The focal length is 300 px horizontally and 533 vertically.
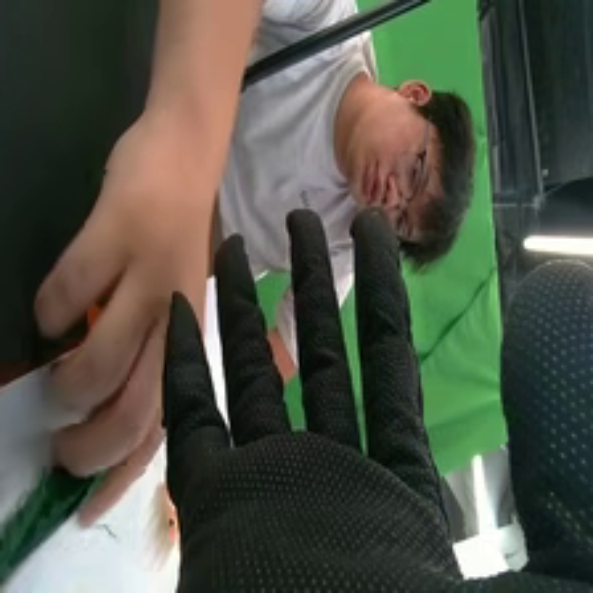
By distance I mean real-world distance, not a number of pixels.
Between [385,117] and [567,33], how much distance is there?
242.0 centimetres

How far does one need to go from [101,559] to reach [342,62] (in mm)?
606

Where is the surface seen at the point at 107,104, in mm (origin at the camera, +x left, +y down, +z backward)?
(160, -89, -246)

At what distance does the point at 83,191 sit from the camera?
208 millimetres

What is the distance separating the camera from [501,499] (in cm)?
288.4

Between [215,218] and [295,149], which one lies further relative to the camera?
[295,149]

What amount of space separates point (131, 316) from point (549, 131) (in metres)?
2.936

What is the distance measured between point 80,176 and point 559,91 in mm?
2911

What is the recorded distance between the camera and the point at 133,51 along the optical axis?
29.7 cm

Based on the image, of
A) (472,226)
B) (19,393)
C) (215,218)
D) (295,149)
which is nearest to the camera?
(19,393)

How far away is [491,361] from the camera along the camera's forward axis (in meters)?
1.447

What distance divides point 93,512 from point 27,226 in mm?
100

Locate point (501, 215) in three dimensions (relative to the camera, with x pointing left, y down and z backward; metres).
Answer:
(-1.745, -0.383, -2.561)

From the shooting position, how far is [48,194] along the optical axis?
18.1 cm

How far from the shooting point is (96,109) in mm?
231

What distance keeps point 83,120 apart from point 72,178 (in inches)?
1.25

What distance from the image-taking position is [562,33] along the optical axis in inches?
82.70

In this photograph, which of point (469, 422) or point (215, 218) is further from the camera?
point (469, 422)

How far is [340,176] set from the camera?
0.646 meters

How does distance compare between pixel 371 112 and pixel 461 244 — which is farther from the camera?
pixel 461 244

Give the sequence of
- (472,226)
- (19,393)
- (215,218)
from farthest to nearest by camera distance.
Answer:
(472,226) > (215,218) > (19,393)

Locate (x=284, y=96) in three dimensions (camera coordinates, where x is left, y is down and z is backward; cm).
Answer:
(3.1, -23.3, -62.6)

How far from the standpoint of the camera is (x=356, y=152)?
1.918 feet
